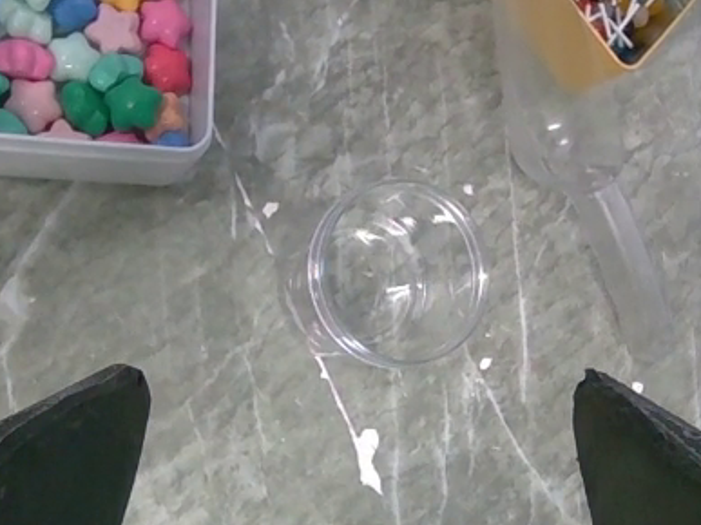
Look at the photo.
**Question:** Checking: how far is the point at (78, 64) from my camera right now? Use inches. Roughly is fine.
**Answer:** around 13 inches

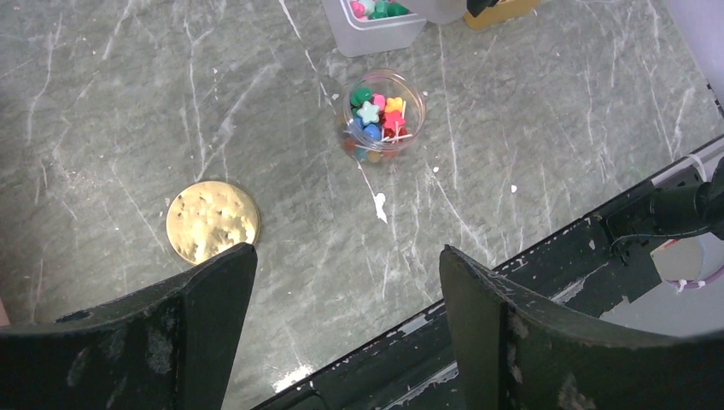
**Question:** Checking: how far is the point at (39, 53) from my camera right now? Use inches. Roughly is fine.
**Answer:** around 13 inches

